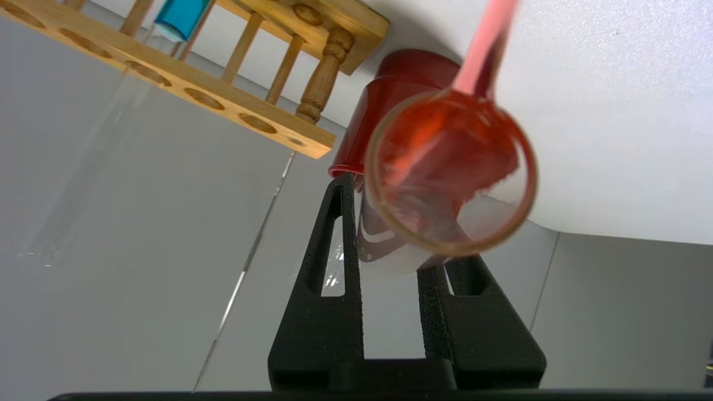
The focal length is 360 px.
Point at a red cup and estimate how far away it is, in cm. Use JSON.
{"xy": [414, 71], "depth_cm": 21.9}
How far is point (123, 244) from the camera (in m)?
0.358
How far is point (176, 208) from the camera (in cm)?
37.3
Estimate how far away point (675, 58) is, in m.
0.162
